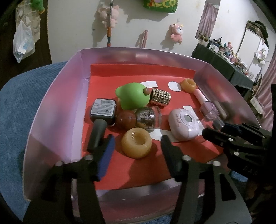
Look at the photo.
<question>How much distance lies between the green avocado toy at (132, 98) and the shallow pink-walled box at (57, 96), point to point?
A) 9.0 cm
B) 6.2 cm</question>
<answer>A</answer>
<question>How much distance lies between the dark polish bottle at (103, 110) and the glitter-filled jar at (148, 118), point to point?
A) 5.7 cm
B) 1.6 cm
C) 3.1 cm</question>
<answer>A</answer>
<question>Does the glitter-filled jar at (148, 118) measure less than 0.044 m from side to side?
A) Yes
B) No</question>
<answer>A</answer>
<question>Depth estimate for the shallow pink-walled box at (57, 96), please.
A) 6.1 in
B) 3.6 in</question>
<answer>B</answer>
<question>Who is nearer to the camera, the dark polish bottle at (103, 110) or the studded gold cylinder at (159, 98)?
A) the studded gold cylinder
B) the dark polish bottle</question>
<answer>B</answer>
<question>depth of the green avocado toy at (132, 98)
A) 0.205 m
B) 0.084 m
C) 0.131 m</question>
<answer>C</answer>
